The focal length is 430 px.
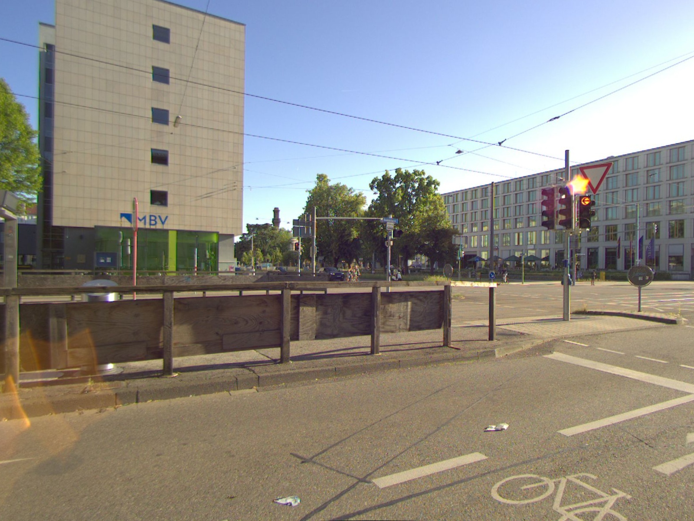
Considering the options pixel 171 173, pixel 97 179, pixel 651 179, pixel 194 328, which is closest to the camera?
pixel 194 328

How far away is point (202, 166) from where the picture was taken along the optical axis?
38335mm

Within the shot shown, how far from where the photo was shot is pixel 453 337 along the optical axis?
25.7 ft

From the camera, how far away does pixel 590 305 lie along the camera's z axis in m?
15.3

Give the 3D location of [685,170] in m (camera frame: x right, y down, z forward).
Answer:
(58.01, -14.80, 69.75)

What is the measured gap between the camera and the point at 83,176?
34446mm

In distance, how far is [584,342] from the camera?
789 centimetres

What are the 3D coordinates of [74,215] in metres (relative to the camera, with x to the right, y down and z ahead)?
(-20.87, -3.32, 34.18)

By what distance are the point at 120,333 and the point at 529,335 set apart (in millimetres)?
7067

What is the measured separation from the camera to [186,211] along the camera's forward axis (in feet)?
124

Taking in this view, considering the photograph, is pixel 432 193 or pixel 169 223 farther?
pixel 432 193

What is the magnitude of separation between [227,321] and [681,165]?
89507 mm

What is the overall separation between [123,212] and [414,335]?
30.0m

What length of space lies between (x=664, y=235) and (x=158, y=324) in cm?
8948

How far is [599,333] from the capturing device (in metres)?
8.79

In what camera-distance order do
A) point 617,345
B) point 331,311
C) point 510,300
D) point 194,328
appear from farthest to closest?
1. point 510,300
2. point 617,345
3. point 331,311
4. point 194,328

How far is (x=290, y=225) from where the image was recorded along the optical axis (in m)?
34.9

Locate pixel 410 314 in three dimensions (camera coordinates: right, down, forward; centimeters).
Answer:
(103, 85, 685)

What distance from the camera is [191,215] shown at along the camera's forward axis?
38.0 metres

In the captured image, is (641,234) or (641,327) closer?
(641,327)

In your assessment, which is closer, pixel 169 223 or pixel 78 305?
pixel 78 305

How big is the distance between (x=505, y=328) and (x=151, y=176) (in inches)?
1362

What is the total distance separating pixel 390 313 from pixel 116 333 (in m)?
3.67
